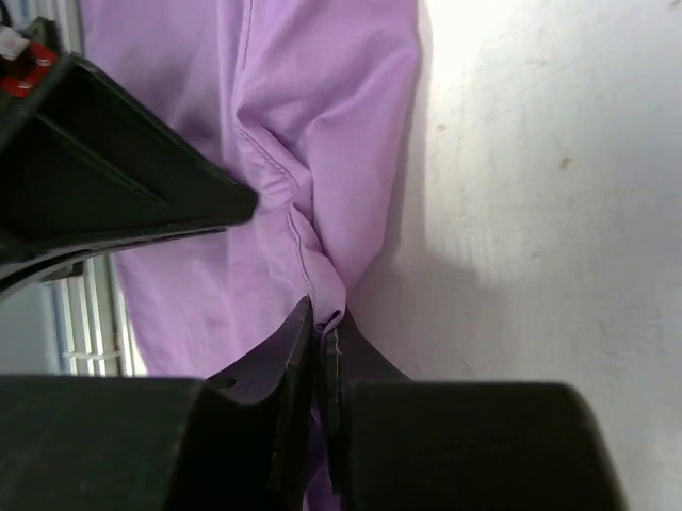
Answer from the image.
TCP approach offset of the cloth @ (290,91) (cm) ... 7
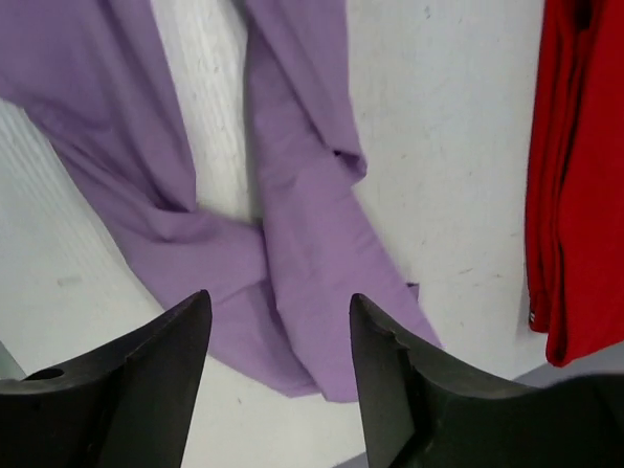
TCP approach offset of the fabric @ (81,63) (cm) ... 14
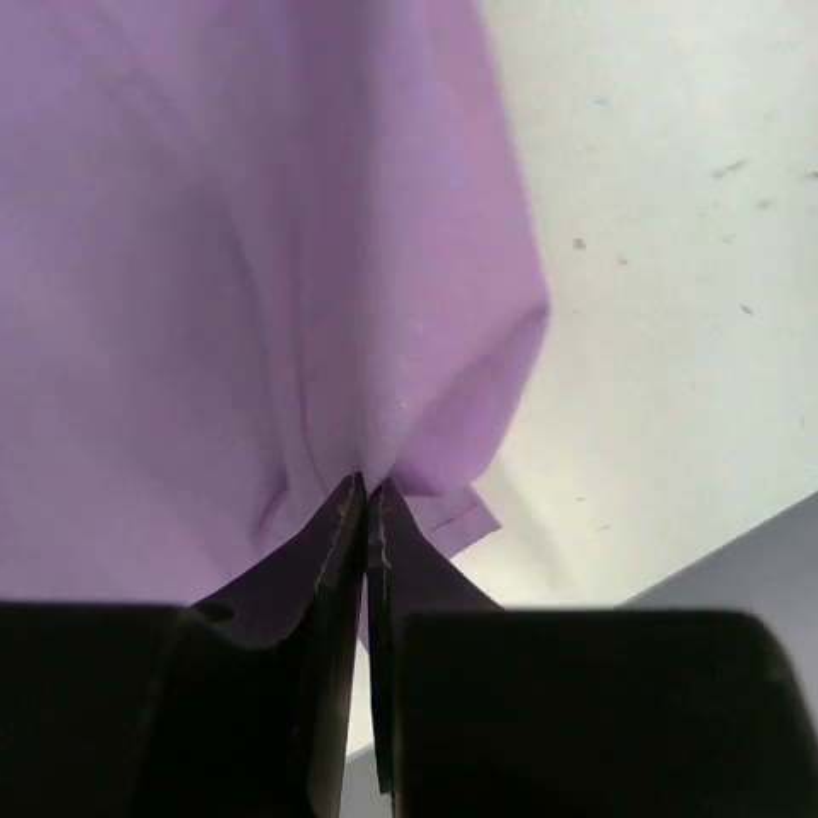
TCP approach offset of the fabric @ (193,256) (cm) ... 11
